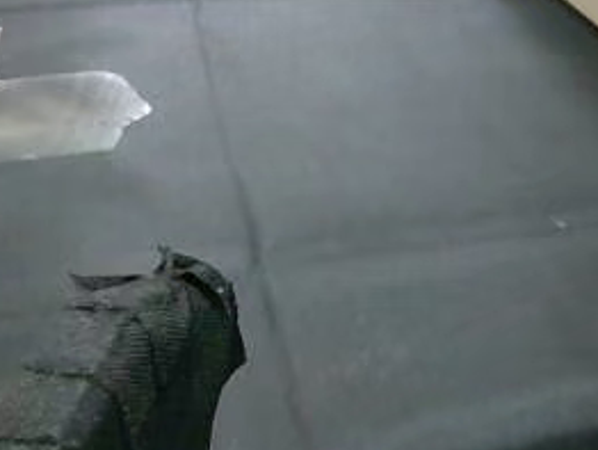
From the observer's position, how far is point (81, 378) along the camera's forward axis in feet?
0.256

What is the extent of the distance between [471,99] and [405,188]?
61mm

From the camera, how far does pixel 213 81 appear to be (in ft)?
1.108

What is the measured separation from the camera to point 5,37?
37.6 centimetres

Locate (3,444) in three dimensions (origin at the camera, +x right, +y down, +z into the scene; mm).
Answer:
(-21, 16, 72)

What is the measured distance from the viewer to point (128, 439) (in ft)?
0.258

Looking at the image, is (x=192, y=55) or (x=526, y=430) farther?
(x=192, y=55)

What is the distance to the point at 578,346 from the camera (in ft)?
0.699

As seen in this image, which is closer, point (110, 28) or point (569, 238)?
point (569, 238)

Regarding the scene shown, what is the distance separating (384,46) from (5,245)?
0.162m

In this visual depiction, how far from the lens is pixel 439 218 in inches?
10.23

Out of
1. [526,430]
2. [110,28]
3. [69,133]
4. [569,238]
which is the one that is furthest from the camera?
[110,28]

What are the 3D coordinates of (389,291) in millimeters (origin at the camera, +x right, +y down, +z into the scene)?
(23, 17, 235)

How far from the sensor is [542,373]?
0.680 ft

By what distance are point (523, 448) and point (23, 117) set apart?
0.204 meters

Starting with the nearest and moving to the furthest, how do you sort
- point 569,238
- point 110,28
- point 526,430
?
point 526,430, point 569,238, point 110,28

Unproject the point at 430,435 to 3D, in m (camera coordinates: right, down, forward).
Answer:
(0.028, 0.045, 0.196)

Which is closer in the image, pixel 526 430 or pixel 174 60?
pixel 526 430

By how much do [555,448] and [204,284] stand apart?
0.397 feet

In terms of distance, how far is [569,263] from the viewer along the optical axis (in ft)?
0.784

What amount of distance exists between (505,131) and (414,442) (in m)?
0.136

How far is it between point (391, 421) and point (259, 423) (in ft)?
0.092

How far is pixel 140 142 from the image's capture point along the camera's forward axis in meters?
0.304
